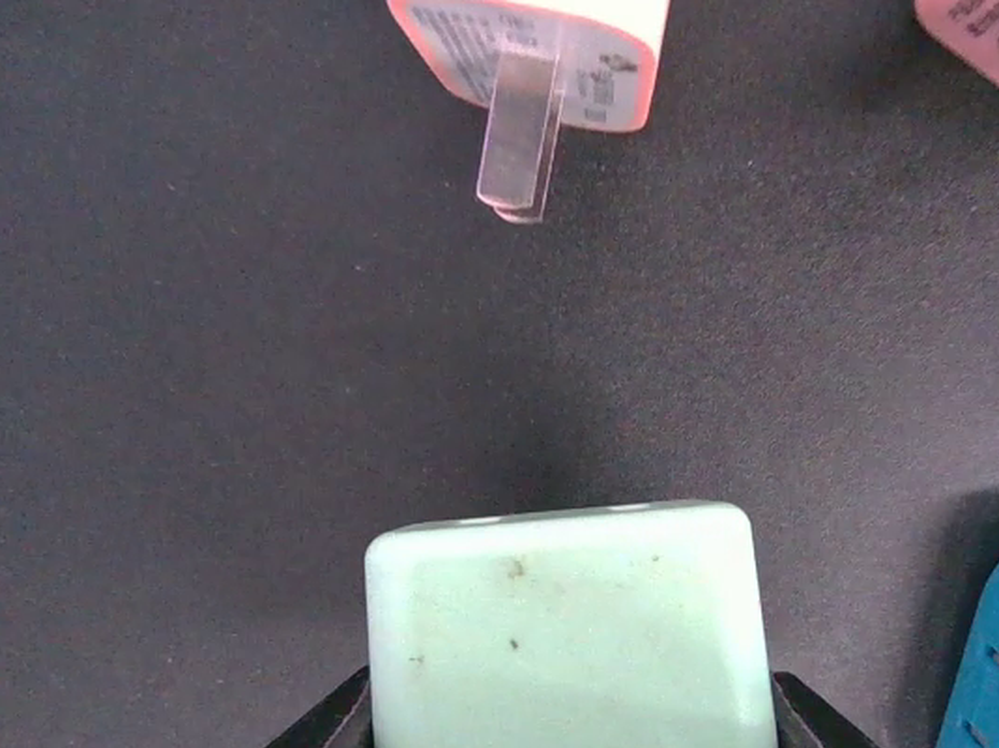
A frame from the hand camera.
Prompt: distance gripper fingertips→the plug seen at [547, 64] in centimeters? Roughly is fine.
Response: 8 centimeters

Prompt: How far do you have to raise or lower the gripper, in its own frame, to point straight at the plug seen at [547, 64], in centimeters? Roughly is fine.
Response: up by 8 centimeters

